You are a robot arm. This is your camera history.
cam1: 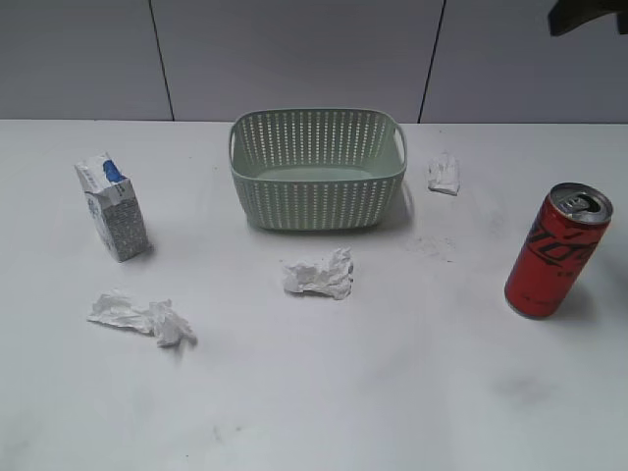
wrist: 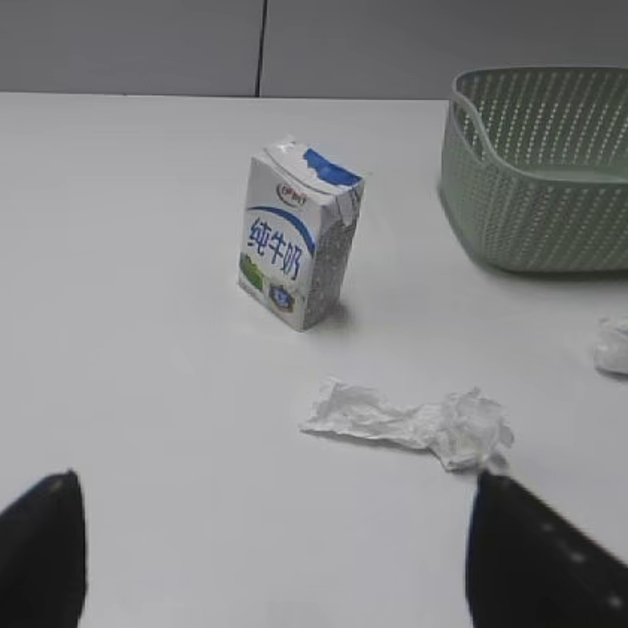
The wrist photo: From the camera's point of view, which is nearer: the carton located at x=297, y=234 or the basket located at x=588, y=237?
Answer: The carton.
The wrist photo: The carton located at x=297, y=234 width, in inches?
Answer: 2.4 in.
